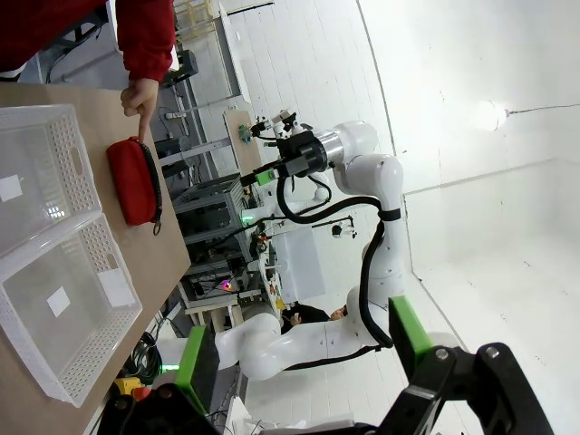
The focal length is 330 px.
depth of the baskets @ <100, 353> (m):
0.46
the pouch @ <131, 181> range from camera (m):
0.72
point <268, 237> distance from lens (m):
2.96
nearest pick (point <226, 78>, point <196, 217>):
point <196, 217>
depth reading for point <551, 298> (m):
3.31
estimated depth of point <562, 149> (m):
3.96
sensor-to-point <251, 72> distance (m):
4.01
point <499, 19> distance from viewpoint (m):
3.57
